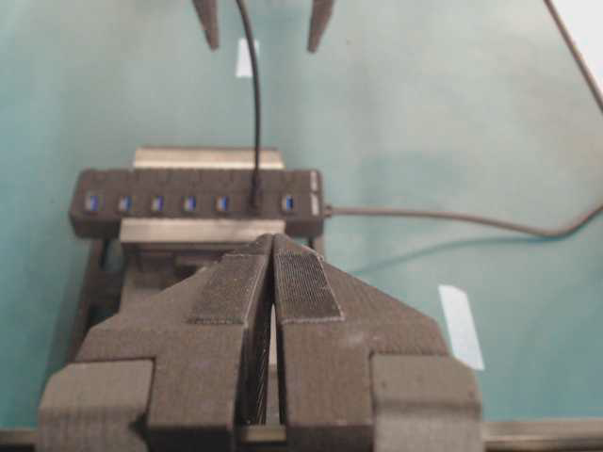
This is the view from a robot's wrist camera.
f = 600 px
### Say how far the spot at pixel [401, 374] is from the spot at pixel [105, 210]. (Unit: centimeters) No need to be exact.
34 cm

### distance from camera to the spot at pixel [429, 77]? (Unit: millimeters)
562 mm

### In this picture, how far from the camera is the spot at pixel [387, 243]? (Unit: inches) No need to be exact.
17 in

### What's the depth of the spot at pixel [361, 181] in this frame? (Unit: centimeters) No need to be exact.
48 cm

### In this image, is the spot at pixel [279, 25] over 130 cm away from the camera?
no

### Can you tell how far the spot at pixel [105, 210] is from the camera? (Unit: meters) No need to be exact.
0.38 m

